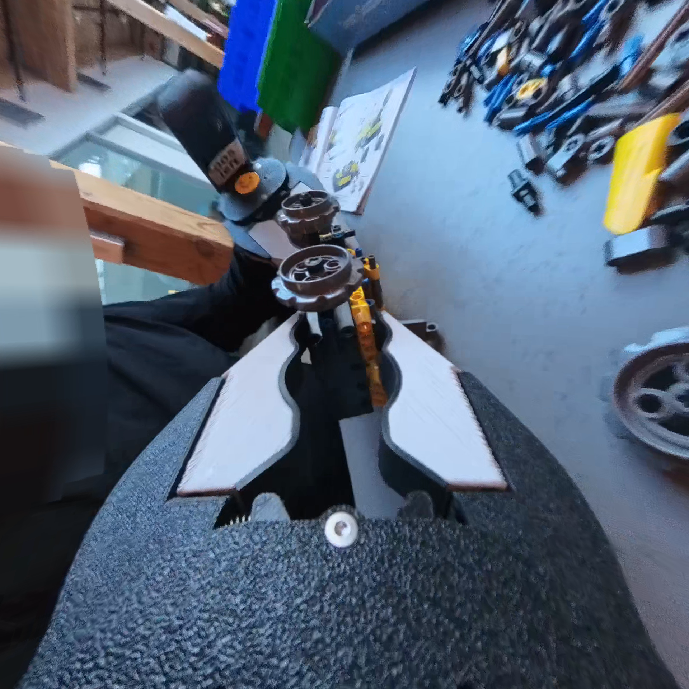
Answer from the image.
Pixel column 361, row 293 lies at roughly 13.5 centimetres from the camera.
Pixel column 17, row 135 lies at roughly 298.5 centimetres from the camera.
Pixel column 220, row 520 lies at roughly 5.7 centimetres from the camera.
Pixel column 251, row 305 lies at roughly 46.5 centimetres from the camera.
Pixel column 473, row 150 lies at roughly 17.5 centimetres from the camera.
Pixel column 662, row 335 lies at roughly 8.3 centimetres from the camera.
